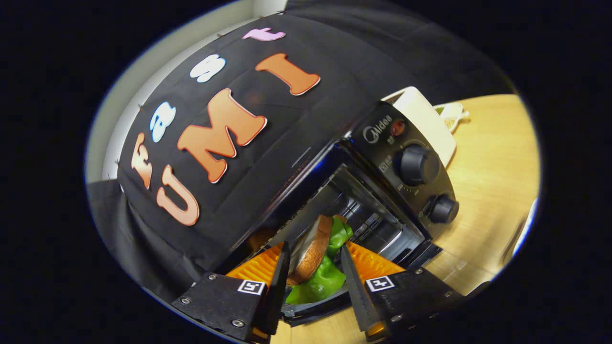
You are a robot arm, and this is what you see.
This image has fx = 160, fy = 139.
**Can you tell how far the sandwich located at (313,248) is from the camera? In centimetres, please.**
That's 10.6cm.

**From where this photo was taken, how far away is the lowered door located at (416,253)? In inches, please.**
It's 5.0in away.

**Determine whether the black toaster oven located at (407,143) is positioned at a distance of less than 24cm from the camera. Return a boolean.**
true

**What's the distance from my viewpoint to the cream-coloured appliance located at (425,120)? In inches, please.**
Depth: 6.6in.

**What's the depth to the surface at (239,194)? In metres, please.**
0.570m or so.

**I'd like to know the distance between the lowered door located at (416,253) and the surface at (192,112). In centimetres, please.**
Around 88.0cm, point to point.

